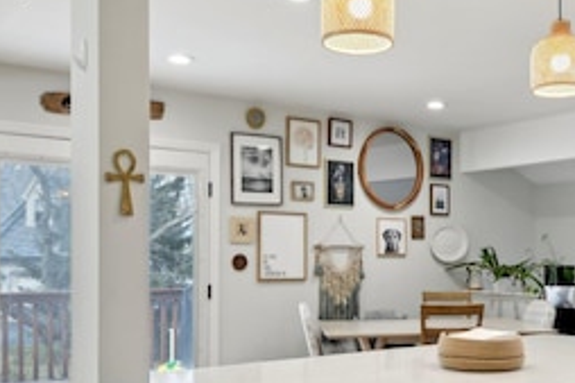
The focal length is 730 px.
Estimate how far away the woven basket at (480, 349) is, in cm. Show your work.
Opposite edges: (437, 349), (524, 349)
True size: about 25.4 cm
Size in pixels = 524 - 437 = 87 px
Distance from the camera = focal length * true size / size in pixels = 730 * 25.4 / 87 = 213.1 cm
